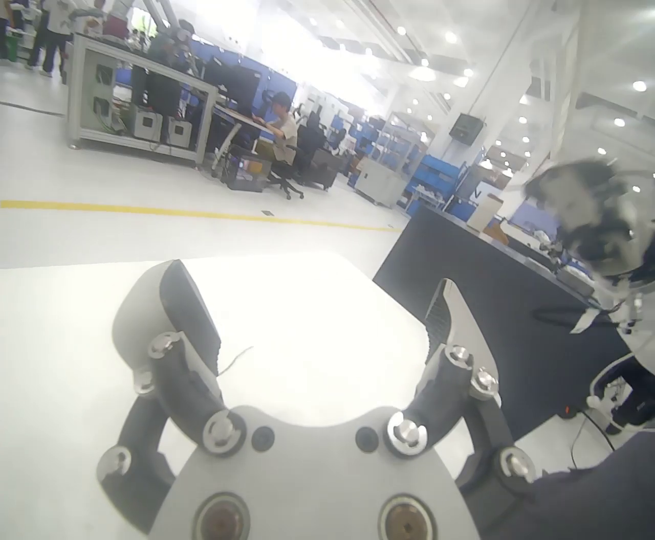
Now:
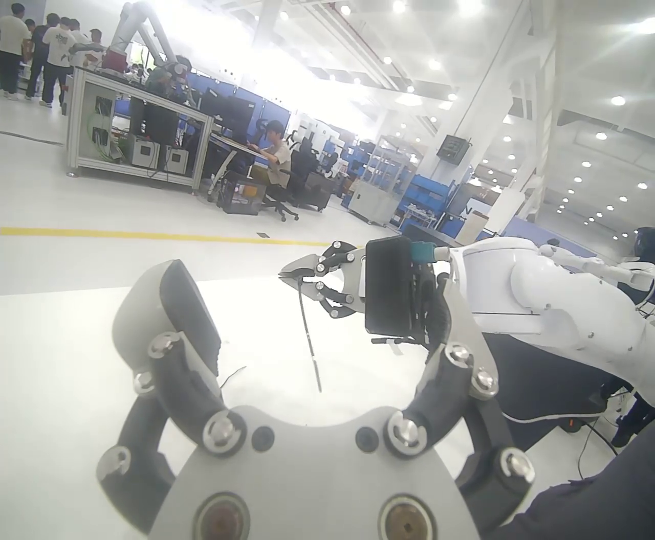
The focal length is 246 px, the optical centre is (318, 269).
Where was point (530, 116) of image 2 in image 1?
[548, 97]
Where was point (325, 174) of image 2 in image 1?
[332, 151]
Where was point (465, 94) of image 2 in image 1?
[482, 71]
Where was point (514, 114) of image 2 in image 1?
[531, 94]
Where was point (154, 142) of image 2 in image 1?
[156, 114]
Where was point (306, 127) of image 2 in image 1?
[314, 100]
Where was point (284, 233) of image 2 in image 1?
[289, 212]
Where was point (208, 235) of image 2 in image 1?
[212, 212]
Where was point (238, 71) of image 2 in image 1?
[243, 39]
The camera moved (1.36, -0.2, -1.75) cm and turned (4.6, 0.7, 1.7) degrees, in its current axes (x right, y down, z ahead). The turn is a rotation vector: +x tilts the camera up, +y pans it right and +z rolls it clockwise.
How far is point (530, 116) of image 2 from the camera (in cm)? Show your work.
Match in image 1: (548, 97)
Lens distortion: too large to triangulate
Estimated depth: about 540.8 cm
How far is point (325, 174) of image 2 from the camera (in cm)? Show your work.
Match in image 1: (332, 151)
Lens distortion: small
With the camera's turn undone = (332, 151) rotated by (-4.6, -0.7, -1.7) degrees = (325, 174)
Parallax in x = 325 - 325 = 0 px, too small to triangulate
Estimated depth: about 489.3 cm
